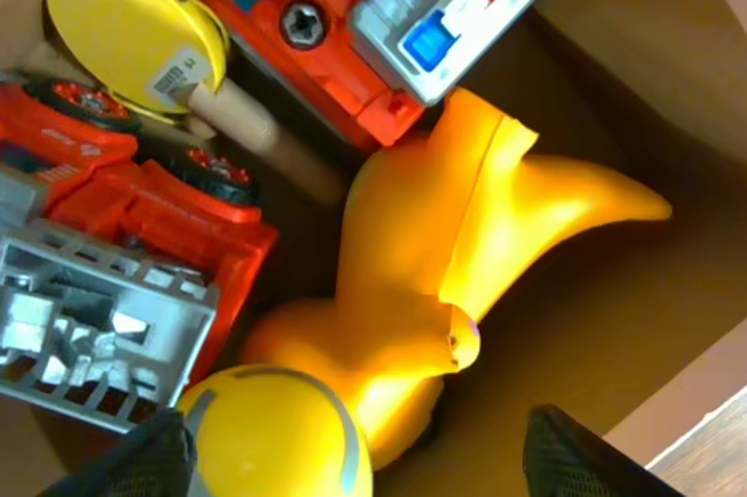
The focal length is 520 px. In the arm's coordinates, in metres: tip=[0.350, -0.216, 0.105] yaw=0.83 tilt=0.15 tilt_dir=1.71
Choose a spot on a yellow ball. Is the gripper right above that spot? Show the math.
Yellow ball: at (281, 481)
Spot straight below the gripper: (337, 293)
Gap right in the image ~ -0.016 m
Gap up in the image ~ -0.021 m
Image right, in the arm's axes = (cos(yaw), sin(yaw)) = (cos(0.83), sin(0.83)) = (0.675, 0.738)
Image up, in the arm's axes = (-sin(yaw), cos(yaw)) = (-0.738, 0.675)
Move = gap right * image right + gap up * image up = -0.016 * (0.675, 0.738) + (-0.021) * (-0.738, 0.675) = (0.005, -0.026) m
Goal = tip + move = (0.350, -0.216) + (0.005, -0.026) = (0.355, -0.242) m
Length of the move = sqrt(0.005**2 + (-0.026)**2) = 0.026 m
Lined up (within 0.02 m)? 0.026 >= 0.02, so no
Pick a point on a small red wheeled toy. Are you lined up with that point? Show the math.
Small red wheeled toy: at (85, 244)
Spot straight below the gripper: (337, 293)
Gap right in the image ~ -0.058 m
Gap up in the image ~ 0.026 m
Image right, in the arm's axes = (cos(yaw), sin(yaw)) = (cos(0.83), sin(0.83)) = (0.675, 0.738)
Image up, in the arm's axes = (-sin(yaw), cos(yaw)) = (-0.738, 0.675)
Move = gap right * image right + gap up * image up = -0.058 * (0.675, 0.738) + 0.026 * (-0.738, 0.675) = (-0.058, -0.025) m
Goal = tip + move = (0.350, -0.216) + (-0.058, -0.025) = (0.292, -0.241) m
Length of the move = sqrt((-0.058)**2 + (-0.025)**2) = 0.063 m
Lined up (within 0.02 m)? 0.063 >= 0.02, so no
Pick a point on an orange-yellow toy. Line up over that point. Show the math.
Orange-yellow toy: at (461, 207)
Spot straight below the gripper: (337, 293)
Gap right in the image ~ 0.032 m
Gap up in the image ~ 0.028 m
Image right, in the arm's axes = (cos(yaw), sin(yaw)) = (cos(0.83), sin(0.83)) = (0.675, 0.738)
Image up, in the arm's axes = (-sin(yaw), cos(yaw)) = (-0.738, 0.675)
Move = gap right * image right + gap up * image up = 0.032 * (0.675, 0.738) + 0.028 * (-0.738, 0.675) = (0.001, 0.043) m
Goal = tip + move = (0.350, -0.216) + (0.001, 0.043) = (0.351, -0.173) m
Length of the move = sqrt(0.001**2 + 0.043**2) = 0.043 m
Already lined up (within 0.02 m)? 0.043 >= 0.02, so no
